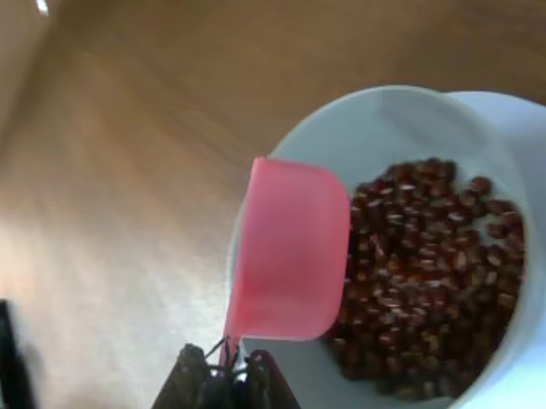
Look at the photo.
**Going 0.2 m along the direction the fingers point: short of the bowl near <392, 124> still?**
No.

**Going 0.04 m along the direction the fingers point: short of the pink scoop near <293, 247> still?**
No.

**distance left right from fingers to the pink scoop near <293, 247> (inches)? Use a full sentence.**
To line the gripper up with the pink scoop near <293, 247>, it needs to move 0.4 in to the right.

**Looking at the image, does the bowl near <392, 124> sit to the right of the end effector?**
Yes.

